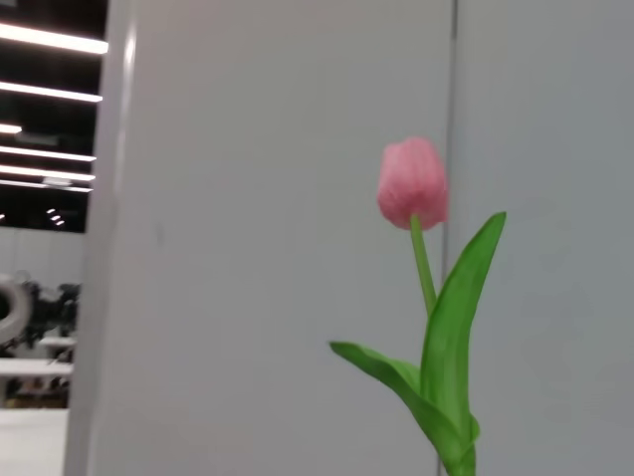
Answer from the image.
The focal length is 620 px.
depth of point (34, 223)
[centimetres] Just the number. 599.2
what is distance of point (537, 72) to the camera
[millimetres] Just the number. 634
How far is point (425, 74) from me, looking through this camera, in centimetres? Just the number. 72.3
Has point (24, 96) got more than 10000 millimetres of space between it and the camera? No.
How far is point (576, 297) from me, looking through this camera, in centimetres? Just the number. 56.0
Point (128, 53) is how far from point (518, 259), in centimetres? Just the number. 45.3
